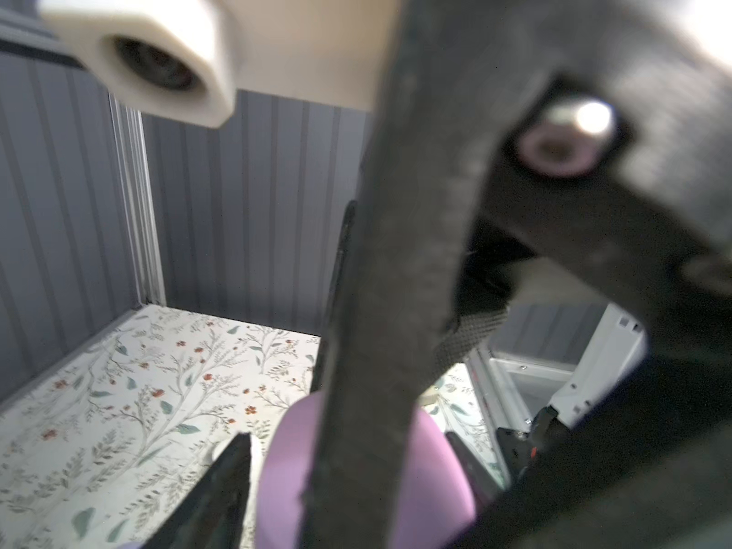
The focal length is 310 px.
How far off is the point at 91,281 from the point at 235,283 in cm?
26.1

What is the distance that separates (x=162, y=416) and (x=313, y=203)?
0.419 metres

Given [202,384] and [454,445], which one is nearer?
[454,445]

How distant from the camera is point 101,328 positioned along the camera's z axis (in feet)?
1.915

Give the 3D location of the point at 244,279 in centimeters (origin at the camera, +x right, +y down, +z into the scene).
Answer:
(-28.0, 1.1, 68.2)

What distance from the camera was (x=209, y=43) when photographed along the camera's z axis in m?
0.058

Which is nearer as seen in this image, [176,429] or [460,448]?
[460,448]

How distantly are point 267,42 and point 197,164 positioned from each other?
2.079ft

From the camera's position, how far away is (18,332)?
0.430 m

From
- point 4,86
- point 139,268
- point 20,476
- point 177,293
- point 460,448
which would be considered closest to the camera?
point 460,448

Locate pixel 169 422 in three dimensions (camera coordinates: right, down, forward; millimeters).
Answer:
(-287, 202, 427)

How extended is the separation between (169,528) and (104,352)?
24.75 inches

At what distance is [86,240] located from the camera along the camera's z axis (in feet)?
1.708

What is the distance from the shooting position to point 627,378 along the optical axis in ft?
0.217

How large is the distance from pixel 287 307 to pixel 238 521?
0.652 metres

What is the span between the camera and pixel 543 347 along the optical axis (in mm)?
710

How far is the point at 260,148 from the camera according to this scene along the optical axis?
0.572 metres

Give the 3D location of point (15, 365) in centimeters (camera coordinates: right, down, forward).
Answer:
(-54.0, 13.2, 43.3)

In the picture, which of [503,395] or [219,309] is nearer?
[503,395]

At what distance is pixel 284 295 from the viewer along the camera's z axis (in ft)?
2.267

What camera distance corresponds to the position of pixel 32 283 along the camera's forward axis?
1.438ft

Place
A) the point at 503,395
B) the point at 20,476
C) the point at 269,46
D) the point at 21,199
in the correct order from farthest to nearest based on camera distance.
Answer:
the point at 503,395
the point at 21,199
the point at 20,476
the point at 269,46

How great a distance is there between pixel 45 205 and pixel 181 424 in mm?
382
